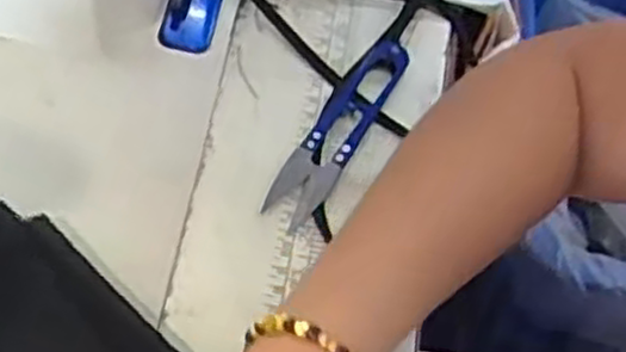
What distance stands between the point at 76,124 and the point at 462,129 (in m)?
0.198

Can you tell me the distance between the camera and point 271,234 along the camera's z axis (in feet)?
1.395

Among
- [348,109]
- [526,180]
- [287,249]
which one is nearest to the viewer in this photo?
[526,180]

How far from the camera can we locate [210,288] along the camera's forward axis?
0.410 m

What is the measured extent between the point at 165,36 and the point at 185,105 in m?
0.044

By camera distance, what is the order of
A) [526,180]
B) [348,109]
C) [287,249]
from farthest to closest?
[348,109] > [287,249] > [526,180]

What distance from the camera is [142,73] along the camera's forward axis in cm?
47.4

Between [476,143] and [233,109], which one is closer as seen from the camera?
[476,143]

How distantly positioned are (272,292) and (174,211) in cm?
6.6

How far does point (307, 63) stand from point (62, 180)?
14.9 centimetres

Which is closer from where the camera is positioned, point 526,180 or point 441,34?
point 526,180

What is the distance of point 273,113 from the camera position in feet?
1.554

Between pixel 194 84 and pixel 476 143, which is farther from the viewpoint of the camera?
pixel 194 84

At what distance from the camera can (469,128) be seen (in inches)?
14.44

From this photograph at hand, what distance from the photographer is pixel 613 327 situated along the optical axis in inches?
27.70

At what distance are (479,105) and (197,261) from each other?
14.9 cm

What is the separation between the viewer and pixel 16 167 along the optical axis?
421 millimetres

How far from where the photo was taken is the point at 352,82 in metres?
0.474

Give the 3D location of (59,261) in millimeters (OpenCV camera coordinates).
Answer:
(-110, 37, 378)

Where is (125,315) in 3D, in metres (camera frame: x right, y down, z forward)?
(-0.080, 0.059, 0.372)

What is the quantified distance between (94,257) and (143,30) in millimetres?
135

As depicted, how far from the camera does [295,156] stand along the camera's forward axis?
449 mm

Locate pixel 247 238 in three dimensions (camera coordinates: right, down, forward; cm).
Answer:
(-3.2, 3.0, 42.5)
